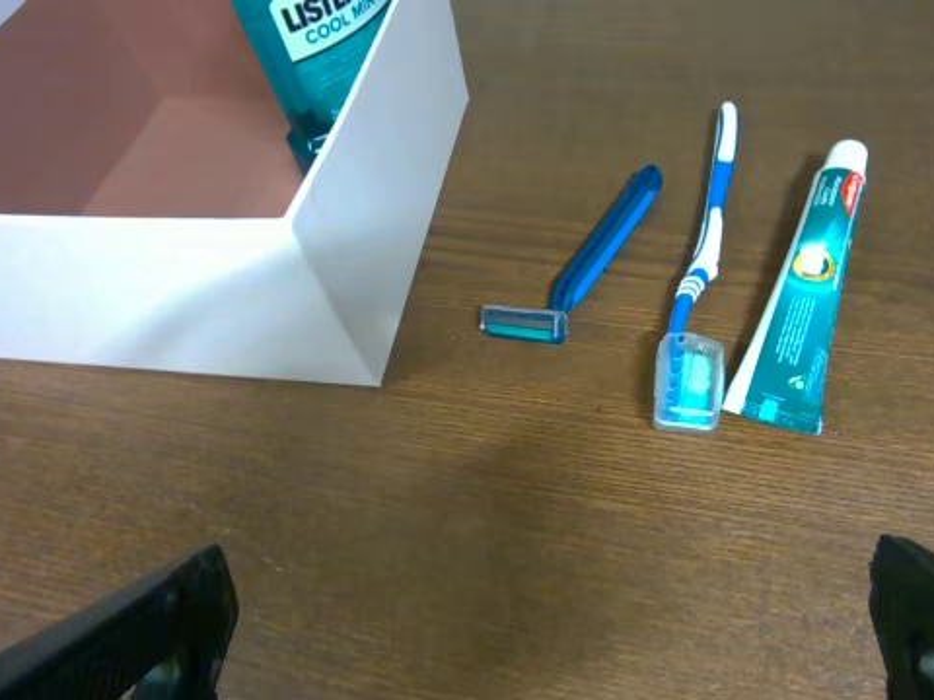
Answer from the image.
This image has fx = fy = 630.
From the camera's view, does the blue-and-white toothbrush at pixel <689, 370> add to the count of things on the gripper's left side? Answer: no
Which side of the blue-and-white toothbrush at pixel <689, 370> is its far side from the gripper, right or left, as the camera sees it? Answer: right
